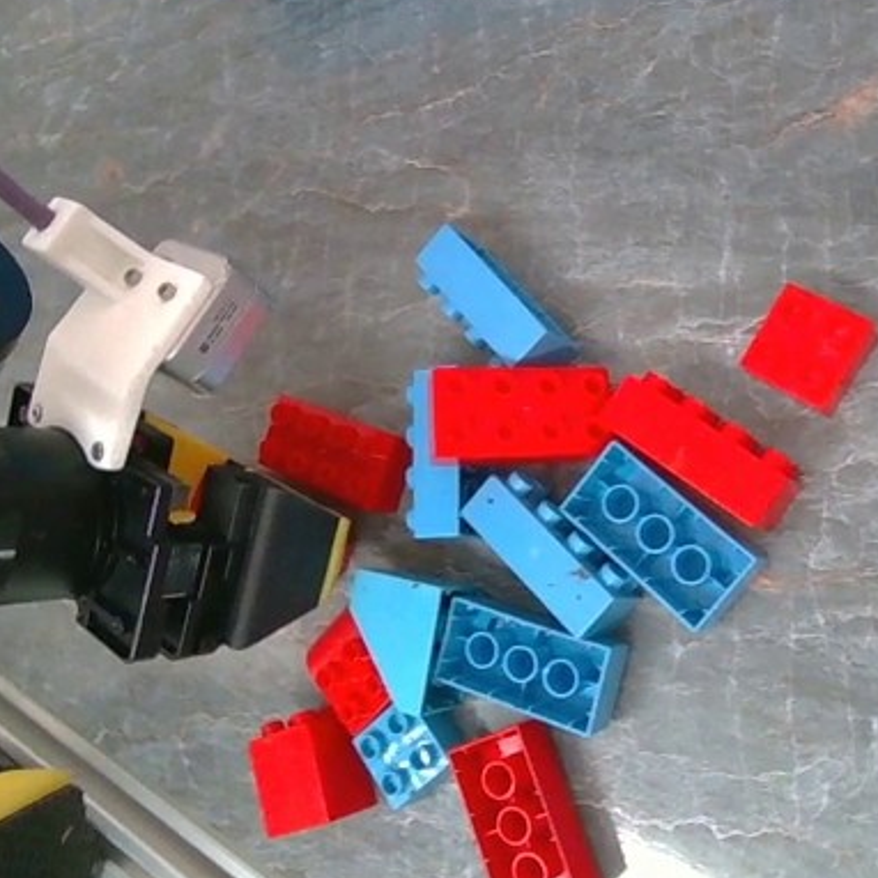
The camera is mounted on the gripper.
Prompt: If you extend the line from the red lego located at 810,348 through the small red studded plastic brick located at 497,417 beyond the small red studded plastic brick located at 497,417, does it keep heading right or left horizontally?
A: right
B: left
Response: B

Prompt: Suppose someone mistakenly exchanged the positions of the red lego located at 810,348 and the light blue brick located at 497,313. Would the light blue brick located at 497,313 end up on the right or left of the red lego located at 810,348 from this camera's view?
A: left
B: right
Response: B

